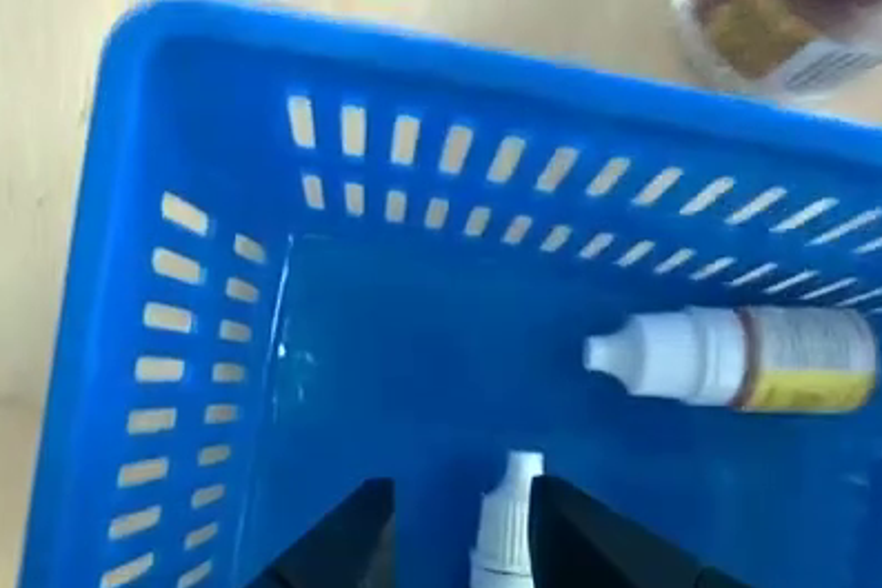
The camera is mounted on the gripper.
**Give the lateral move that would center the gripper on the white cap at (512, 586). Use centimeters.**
Right by 0.7 cm.

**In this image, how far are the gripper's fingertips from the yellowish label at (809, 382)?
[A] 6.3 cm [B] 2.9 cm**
[A] 6.3 cm

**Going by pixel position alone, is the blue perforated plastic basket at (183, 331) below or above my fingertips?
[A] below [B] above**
[B] above

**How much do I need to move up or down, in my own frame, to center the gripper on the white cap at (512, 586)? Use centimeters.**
Down by 1.8 cm.

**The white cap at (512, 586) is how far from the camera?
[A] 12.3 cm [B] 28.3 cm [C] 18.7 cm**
[A] 12.3 cm

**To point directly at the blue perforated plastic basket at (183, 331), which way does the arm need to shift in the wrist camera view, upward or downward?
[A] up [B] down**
[A] up

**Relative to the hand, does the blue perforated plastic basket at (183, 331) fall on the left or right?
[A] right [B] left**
[B] left

